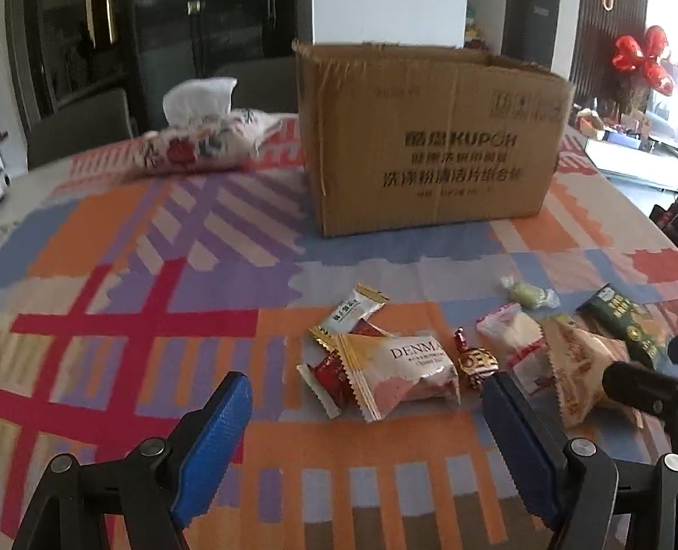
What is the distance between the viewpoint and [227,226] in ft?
1.08

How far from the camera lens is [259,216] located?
0.34m

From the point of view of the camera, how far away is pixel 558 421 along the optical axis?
163 mm

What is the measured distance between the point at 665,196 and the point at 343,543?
3.33 metres

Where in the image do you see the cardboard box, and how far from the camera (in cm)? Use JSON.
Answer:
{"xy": [428, 133], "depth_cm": 24.7}

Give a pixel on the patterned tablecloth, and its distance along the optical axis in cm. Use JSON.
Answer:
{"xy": [101, 249], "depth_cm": 31.6}

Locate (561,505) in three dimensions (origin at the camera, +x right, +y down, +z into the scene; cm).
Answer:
(4.6, 4.9, 5.2)

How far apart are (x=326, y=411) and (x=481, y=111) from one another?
0.24 meters

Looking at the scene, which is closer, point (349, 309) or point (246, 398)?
point (246, 398)

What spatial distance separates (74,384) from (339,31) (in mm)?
1373

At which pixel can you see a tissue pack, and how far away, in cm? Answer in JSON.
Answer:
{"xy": [204, 133], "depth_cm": 40.4}

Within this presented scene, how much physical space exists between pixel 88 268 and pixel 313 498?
0.996 ft

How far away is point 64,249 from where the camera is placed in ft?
1.06

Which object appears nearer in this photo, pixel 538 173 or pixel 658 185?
pixel 538 173

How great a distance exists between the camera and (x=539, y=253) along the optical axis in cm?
28.1

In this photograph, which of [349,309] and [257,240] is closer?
[349,309]

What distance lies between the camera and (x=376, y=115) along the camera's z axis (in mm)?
232

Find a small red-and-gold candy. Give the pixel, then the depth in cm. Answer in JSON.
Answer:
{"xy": [472, 361], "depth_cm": 18.7}

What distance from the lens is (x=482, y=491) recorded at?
0.465 feet

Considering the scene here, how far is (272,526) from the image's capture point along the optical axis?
136mm

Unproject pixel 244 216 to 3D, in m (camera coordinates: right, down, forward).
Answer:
(-0.095, -0.059, 0.341)
